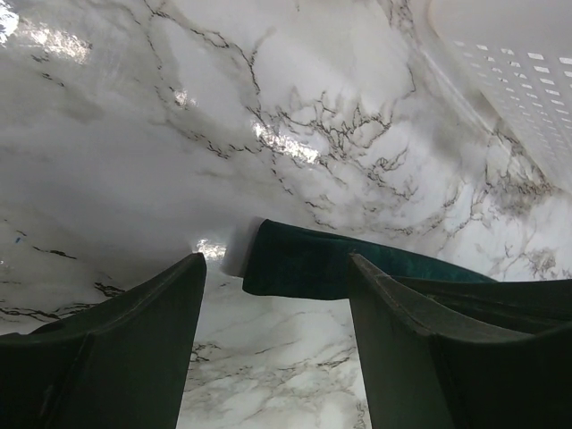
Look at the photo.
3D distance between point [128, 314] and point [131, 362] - 0.011 m
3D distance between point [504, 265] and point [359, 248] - 0.238 m
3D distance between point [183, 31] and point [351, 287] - 0.118 m
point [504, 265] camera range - 0.363 m
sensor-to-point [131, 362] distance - 0.083 m
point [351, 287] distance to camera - 0.142 m
